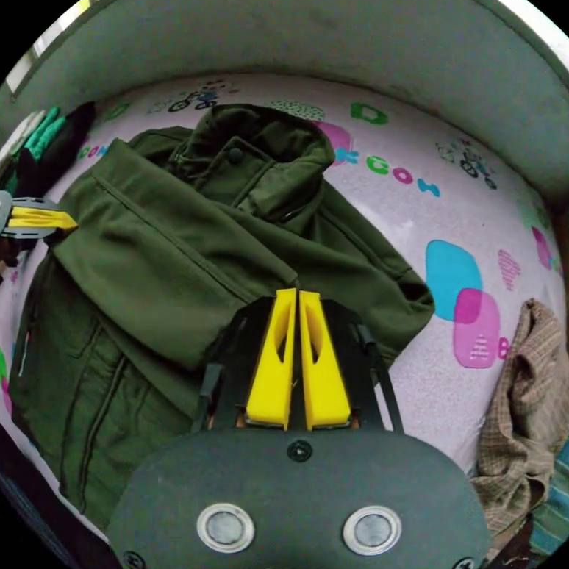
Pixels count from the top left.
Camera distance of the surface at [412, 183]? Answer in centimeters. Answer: 23 cm
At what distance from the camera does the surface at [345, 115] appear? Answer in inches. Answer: 10 in
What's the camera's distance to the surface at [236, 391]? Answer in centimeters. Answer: 6 cm
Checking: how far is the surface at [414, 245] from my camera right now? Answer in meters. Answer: 0.20 m
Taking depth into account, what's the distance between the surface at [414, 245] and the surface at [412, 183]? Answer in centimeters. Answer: 10 cm
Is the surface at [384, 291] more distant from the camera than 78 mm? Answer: Yep
